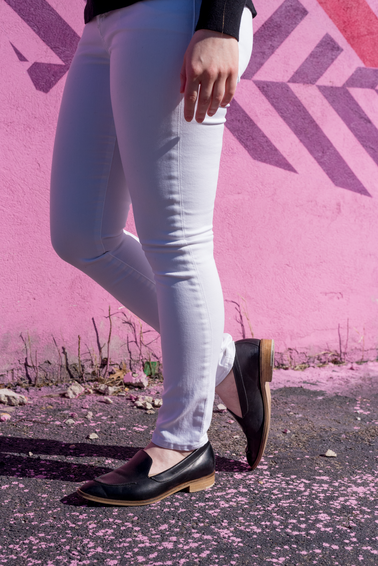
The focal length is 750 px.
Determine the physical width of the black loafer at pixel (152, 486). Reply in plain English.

Looks like 0.10 meters.

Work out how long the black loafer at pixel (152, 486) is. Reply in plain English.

It's about 0.26 meters long.

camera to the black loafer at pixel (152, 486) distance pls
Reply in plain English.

About 1.40 meters.

